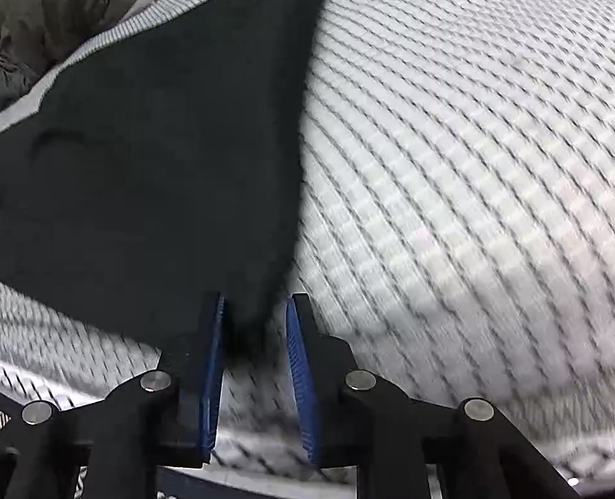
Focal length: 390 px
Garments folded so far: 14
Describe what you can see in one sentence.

A dark piece of fabric lies on a white surface with a textured, criss-cross pattern, with the two fingers of my black gripper at the bottom of the view.

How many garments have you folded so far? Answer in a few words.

14 garments

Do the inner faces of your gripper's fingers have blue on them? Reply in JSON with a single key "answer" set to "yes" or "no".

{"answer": "yes"}

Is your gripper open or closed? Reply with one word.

Open

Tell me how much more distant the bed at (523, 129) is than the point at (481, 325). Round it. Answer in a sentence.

The bed at (523, 129) is more remote from the camera than the point at (481, 325) by 2 cm.

